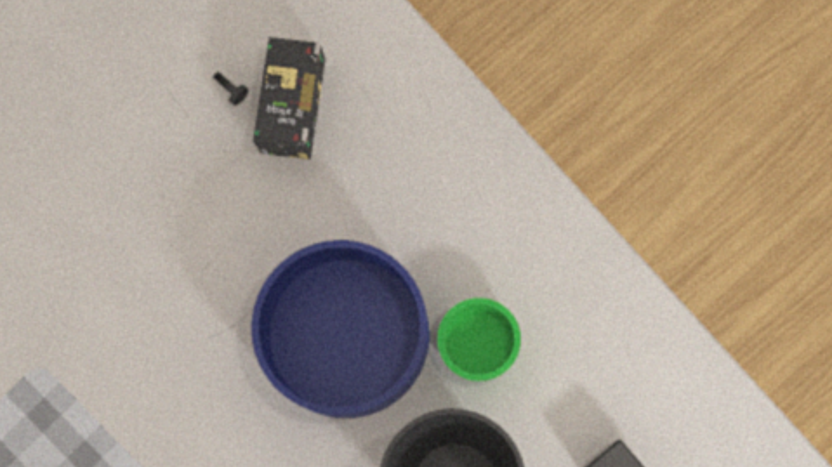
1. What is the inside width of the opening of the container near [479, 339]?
4.3 cm.
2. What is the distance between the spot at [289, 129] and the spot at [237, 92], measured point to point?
4.8 cm.
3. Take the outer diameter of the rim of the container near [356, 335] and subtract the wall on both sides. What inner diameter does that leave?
9.6 cm.
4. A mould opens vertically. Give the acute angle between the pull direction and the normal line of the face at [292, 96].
0 deg.
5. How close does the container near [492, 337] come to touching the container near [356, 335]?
0.5 cm.
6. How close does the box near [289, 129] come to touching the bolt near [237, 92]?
1.2 cm.
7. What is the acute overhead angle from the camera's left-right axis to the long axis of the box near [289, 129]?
82 deg.
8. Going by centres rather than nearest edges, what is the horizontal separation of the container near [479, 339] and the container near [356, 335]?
8.3 cm.
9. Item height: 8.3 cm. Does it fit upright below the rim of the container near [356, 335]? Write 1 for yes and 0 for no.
0
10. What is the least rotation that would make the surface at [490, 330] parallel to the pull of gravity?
89 deg.
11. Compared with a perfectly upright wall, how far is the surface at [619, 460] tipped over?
90 deg.
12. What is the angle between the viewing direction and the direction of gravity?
13 deg.
